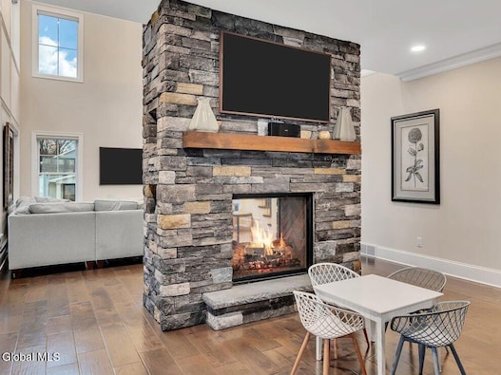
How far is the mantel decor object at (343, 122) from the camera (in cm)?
403.5
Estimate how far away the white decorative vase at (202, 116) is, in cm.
320.7
